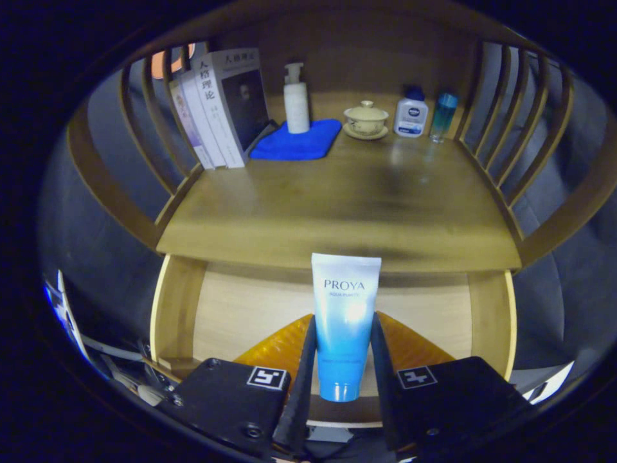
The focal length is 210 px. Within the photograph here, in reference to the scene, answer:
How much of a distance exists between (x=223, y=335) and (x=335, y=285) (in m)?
0.283

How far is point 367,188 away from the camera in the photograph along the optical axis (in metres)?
0.271

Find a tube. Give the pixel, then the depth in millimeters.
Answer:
(344, 321), 116 millimeters

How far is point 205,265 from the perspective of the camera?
1.154ft

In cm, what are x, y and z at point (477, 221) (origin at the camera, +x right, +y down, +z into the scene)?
(22.4, -1.7, 20.9)

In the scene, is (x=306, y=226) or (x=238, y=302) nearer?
(x=306, y=226)

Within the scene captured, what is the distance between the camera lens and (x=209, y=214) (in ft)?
0.933

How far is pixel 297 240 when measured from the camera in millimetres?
234

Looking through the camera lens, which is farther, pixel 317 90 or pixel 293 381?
pixel 317 90

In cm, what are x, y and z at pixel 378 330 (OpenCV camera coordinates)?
(4.0, 7.0, 10.7)

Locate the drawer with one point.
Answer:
(174,315)

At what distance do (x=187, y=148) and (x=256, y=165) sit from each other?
0.145m

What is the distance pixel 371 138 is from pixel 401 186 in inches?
5.95

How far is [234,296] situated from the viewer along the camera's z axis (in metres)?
0.321

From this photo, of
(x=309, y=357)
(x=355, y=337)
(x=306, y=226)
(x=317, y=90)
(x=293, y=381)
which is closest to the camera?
(x=293, y=381)

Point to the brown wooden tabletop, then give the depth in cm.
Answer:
[341, 212], 25.0 cm

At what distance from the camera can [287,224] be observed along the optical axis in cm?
25.0

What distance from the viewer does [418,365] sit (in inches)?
2.41

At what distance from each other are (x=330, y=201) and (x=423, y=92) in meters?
0.321

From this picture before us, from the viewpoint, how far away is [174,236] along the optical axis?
0.886 feet
